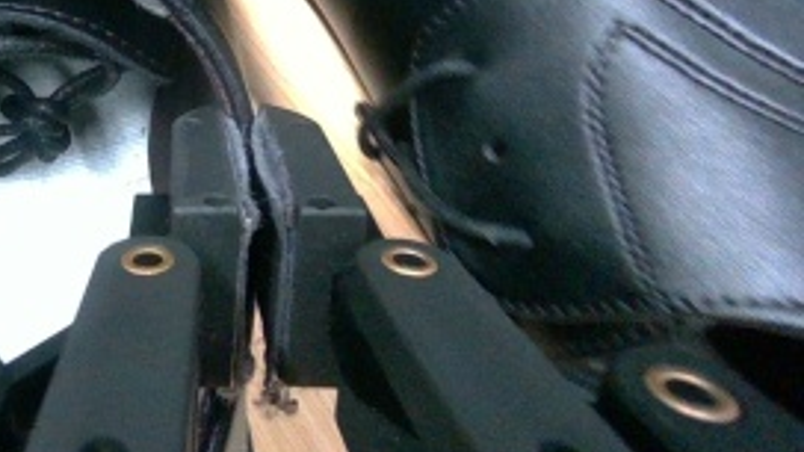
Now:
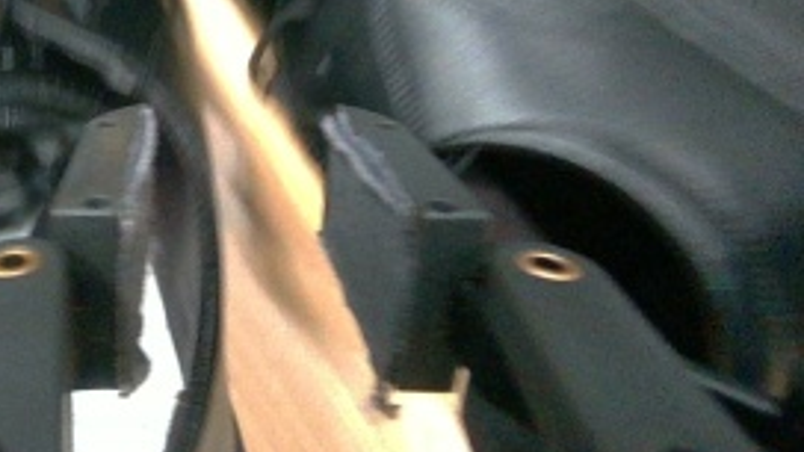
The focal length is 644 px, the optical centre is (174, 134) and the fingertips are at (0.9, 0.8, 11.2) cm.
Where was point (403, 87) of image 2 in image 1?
[625, 212]
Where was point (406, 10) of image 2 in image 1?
[633, 98]
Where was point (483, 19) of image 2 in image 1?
[754, 135]
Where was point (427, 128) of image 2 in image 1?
[667, 280]
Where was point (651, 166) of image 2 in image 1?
out of view
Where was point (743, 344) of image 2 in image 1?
out of view
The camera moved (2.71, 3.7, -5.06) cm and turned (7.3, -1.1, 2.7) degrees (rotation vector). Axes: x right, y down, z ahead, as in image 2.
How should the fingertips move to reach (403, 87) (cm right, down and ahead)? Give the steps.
In image 1: (625, 212)
Lens distortion: small
With the camera's turn undone = (625, 212) rotated by (-7.3, 1.1, -2.7) degrees = (659, 276)
Disparity in x = 659 − 403 = 256 px
Pixels from centre = 659 − 174 = 485 px
Depth = (focal length × move right − pixels from centre × move ahead) / disparity = (644 × 2.71 − 485 × (-5.06)) / 256 = (1745.24 − (-2454.1)) / 256 = 4199.34 / 256 = 16.4 cm
Right of the camera = (x − centre x) × depth / focal length = (403 − 174) × 16.4 / 644 = 5.8 cm
Down from the camera = (y − centre y) × depth / focal length = (87 − 134) × 16.4 / 644 = -1.2 cm
From the fingertips = (right, down, depth) − fingertips = (5.8, -1.2, 16.4) − (0.9, 0.8, 11.2) = (4.9, -2.0, 5.2) cm
Between the fingers? no
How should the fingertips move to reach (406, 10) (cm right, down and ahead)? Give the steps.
In image 1: (633, 98)
Lens distortion: small
With the camera's turn undone = (633, 98) rotated by (-7.3, 1.1, -2.7) degrees = (651, 158)
Disparity in x = 651 − 406 = 245 px
Pixels from centre = 651 − 174 = 477 px
Depth = (focal length × move right − pixels from centre × move ahead) / disparity = (644 × 2.71 − 477 × (-5.06)) / 245 = (1745.24 − (-2413.62)) / 245 = 4158.86 / 245 = 17.0 cm
Right of the camera = (x − centre x) × depth / focal length = (406 − 174) × 17.0 / 644 = 6.1 cm
Down from the camera = (y − centre y) × depth / focal length = (10 − 134) × 17.0 / 644 = -3.3 cm
From the fingertips = (right, down, depth) − fingertips = (6.1, -3.3, 17.0) − (0.9, 0.8, 11.2) = (5.2, -4.1, 5.8) cm
Between the fingers? no
